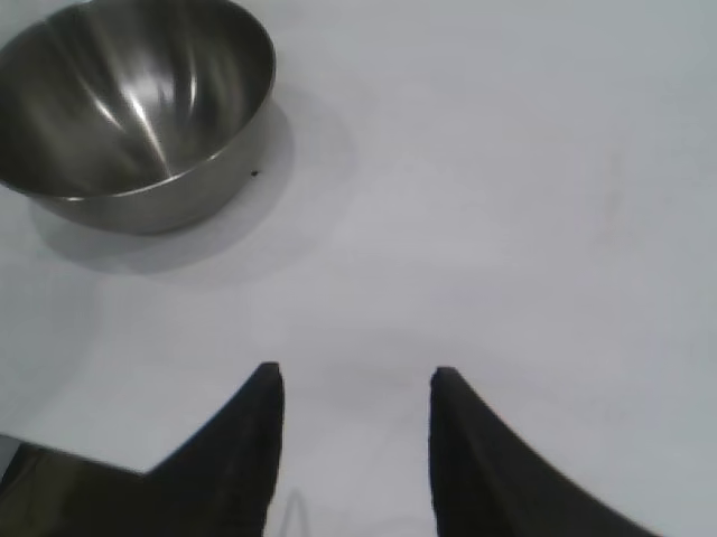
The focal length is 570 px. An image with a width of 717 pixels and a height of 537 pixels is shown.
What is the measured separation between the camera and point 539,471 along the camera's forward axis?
0.083 metres

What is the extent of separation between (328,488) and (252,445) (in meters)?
0.183

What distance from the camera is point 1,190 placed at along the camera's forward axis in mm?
374

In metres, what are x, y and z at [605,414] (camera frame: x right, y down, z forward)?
(0.112, 0.073, 0.268)

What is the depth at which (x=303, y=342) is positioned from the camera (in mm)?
296

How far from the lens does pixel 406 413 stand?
0.893 ft

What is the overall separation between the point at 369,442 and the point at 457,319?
7.8 cm

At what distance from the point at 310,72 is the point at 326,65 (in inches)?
0.52

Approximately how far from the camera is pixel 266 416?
97 millimetres

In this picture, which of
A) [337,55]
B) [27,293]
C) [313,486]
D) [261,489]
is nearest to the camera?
[261,489]

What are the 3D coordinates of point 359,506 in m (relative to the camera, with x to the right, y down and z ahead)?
(-0.001, 0.109, 0.251)

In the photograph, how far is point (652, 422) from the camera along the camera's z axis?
0.265m

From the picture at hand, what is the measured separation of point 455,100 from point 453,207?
0.093m

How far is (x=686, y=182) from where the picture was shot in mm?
340

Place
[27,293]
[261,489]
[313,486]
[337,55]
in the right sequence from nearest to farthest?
[261,489] → [313,486] → [27,293] → [337,55]

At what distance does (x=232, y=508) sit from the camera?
0.074m

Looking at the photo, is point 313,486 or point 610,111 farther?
point 610,111

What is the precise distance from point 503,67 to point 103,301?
11.83 inches

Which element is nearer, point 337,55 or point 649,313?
point 649,313

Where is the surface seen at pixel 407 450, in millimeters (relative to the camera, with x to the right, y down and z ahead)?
(21, 89, 263)

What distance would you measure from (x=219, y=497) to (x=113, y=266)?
28.5 centimetres

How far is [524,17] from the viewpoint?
43.6 cm

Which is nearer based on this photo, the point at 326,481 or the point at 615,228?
the point at 326,481
